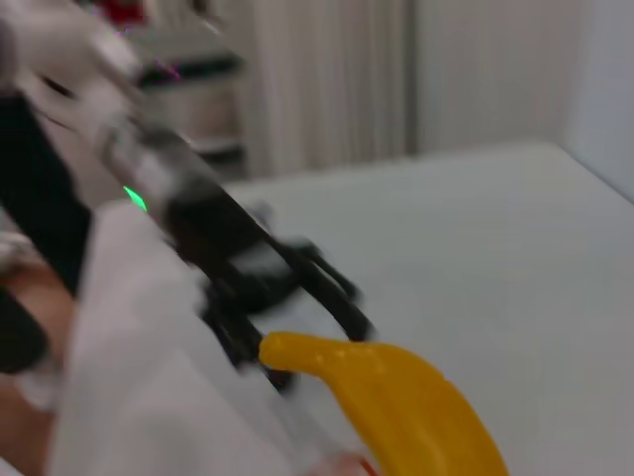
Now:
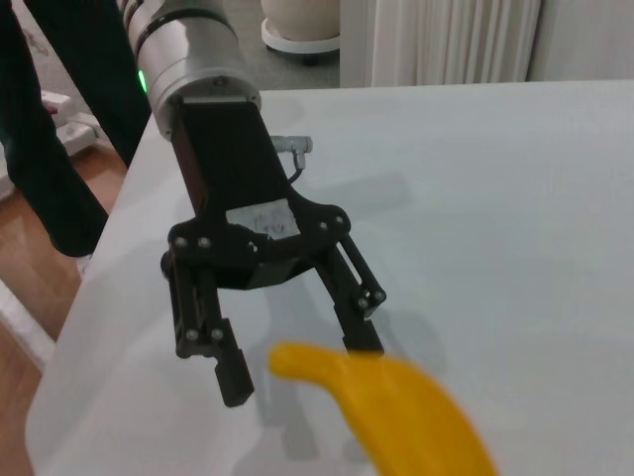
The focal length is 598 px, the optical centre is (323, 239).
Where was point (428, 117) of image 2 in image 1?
[331, 197]
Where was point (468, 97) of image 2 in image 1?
[360, 177]
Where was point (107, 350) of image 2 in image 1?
[106, 414]
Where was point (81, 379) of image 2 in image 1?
[90, 439]
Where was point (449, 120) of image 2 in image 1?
[348, 197]
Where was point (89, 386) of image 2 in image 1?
[98, 443]
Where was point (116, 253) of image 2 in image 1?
[96, 340]
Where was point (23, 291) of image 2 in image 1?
out of view
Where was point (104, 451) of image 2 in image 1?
out of view
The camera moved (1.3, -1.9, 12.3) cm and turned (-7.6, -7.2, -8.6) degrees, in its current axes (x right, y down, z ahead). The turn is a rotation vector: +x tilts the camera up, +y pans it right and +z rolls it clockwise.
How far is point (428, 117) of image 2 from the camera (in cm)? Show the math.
Same point in image 1: (331, 197)
Lens distortion: small
With the camera's turn undone = (331, 197) rotated by (7.6, 7.2, 8.6) degrees = (420, 123)
Disparity in x = 420 - 428 = -8 px, too small to triangulate
Estimated depth ≈ 57.1 cm
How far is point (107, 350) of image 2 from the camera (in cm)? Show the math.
Same point in image 1: (106, 414)
Lens distortion: small
With the camera's turn undone = (106, 414) rotated by (7.6, 7.2, 8.6) degrees = (176, 299)
Disparity in x = 176 - 107 = 69 px
Pixels from centre = 176 - 323 = -147 px
Depth = (focal length · move right - pixels from centre · move ahead) / disparity = (598 · 1.3 - (-147) · 12.3) / 69 = (777.4 - (-1808.1)) / 69 = 2585.5 / 69 = 37.5 cm
